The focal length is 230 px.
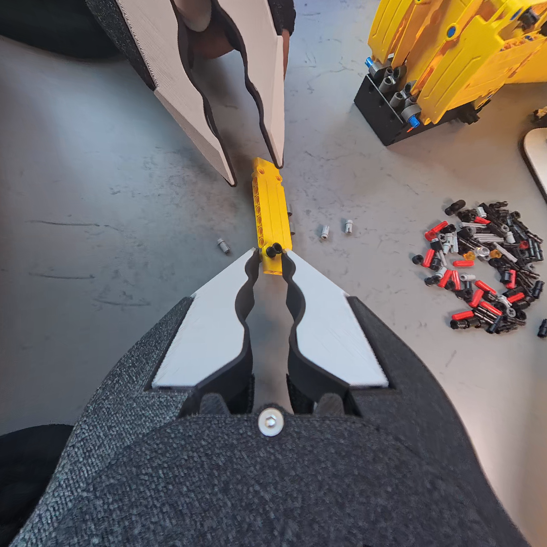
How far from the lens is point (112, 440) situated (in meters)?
0.052

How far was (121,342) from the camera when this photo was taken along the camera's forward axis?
144 mm

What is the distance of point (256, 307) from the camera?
0.160m

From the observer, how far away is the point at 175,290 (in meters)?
0.156

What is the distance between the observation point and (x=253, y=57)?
0.125m

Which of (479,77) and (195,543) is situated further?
(479,77)

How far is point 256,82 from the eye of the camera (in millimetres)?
130

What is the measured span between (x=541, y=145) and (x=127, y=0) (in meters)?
0.361

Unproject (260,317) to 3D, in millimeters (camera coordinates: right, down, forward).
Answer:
(-9, 30, 159)

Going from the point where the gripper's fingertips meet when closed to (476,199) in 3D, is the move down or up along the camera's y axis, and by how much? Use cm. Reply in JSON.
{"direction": "up", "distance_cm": 5.3}

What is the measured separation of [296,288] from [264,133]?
0.104 m

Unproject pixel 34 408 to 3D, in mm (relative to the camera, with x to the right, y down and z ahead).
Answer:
(-135, 76, 130)

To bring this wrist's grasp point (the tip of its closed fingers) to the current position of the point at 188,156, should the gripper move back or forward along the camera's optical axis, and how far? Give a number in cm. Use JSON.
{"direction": "forward", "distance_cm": 3.0}

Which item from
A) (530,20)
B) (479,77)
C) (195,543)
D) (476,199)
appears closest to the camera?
(195,543)

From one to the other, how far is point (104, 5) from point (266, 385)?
219 millimetres

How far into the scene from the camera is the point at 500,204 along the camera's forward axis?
206 mm

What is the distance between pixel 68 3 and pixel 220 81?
0.403ft

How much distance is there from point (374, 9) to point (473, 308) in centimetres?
33.5

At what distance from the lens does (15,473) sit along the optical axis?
0.352ft

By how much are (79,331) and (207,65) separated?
0.241 metres

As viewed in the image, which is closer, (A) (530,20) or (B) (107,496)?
(B) (107,496)

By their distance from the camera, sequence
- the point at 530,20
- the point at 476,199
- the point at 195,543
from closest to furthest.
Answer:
the point at 195,543 → the point at 530,20 → the point at 476,199

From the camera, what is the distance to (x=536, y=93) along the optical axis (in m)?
0.257

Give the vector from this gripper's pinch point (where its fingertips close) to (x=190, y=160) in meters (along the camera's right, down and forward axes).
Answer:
(-0.066, -0.075, 0.029)

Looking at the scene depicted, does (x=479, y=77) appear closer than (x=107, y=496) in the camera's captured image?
No

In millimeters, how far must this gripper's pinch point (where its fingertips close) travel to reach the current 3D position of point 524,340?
211

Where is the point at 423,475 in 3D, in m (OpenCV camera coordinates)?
(0.029, 0.039, 0.044)
